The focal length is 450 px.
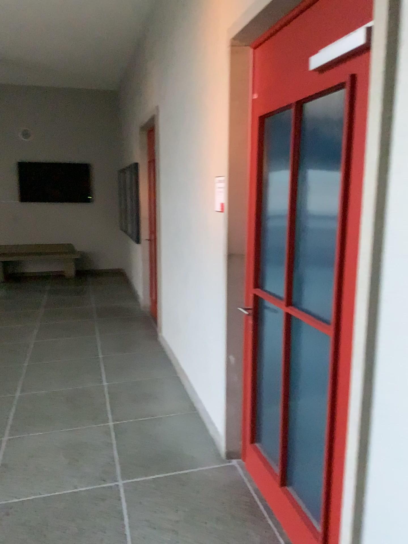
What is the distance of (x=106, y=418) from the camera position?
3.21 meters

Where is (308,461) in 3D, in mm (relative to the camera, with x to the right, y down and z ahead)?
(540, 1004, 2318)

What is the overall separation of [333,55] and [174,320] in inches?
124

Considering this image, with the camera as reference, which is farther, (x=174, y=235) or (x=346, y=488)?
(x=174, y=235)

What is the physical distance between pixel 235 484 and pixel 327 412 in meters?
1.00

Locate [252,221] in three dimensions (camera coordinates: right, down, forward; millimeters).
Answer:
(269, -243, 2438)

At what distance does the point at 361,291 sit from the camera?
4.64ft

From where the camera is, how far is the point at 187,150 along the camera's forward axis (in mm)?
3646

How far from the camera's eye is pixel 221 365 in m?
2.94

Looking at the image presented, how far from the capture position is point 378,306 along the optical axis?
1.29 meters

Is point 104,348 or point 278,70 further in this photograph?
point 104,348

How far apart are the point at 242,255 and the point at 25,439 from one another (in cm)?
188

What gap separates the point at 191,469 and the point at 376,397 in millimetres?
1629

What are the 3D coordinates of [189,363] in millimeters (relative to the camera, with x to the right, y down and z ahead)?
(-117, 811, 3754)

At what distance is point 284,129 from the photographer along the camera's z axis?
7.91 feet

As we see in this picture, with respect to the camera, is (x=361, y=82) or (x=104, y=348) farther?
(x=104, y=348)

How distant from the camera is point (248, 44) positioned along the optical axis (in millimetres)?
2307

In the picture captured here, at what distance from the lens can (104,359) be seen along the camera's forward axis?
433 centimetres

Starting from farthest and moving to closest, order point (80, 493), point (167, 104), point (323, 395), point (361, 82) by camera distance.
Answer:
point (167, 104)
point (80, 493)
point (323, 395)
point (361, 82)

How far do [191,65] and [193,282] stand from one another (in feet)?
5.39

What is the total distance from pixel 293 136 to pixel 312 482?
1.77 metres

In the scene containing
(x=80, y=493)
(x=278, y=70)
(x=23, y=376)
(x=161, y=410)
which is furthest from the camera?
(x=23, y=376)

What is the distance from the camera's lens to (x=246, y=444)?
2.69 meters
